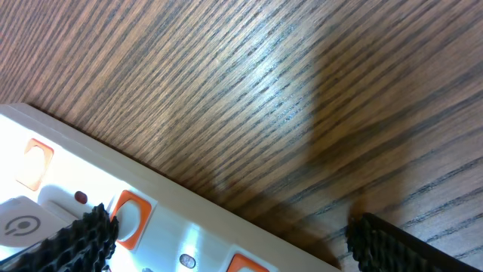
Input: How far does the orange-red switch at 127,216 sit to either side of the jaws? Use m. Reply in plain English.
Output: The side-to-side move that centers the gripper on the orange-red switch at 127,216 is 0.047 m to the left.
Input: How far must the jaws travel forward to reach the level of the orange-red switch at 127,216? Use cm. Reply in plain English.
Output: The forward distance from the fingertips along the approach axis to the orange-red switch at 127,216 is 0.6 cm.
